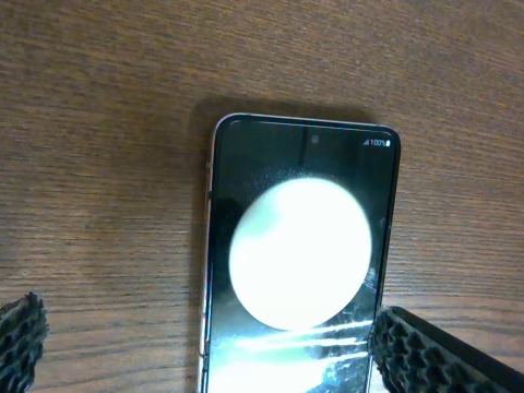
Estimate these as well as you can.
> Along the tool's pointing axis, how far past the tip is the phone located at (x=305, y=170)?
4.4 centimeters
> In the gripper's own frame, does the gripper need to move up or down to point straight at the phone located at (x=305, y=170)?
Up
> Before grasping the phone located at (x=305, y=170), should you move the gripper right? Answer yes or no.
Yes
